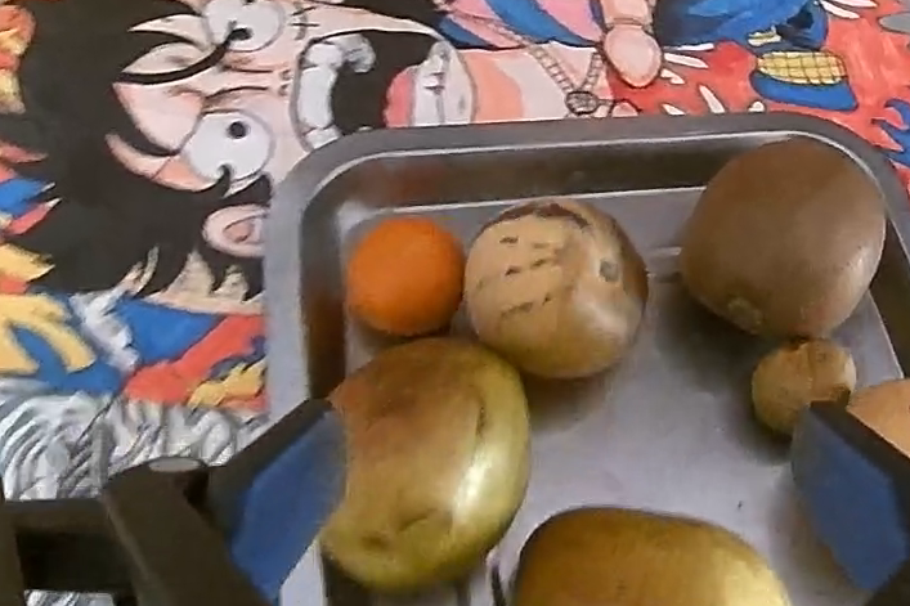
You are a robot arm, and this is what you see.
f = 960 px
Q: In normalised coordinates running from -1 at the right edge to +1 at the left edge, is the brown kiwi's horizontal coordinate negative or positive?
A: negative
Q: If this image were mirrored top-to-bottom, would the brown kiwi then be to the left or right of the round tan melon?
A: right
Q: If the steel tray near (317, 221) were slid sideways to the nearer side edge of the photo, which edge would it reach, right or left?
A: left
Q: Suppose the arm on whichever side of the frame is closer handles the steel tray near (317, 221). Is that the left-side arm?
A: yes
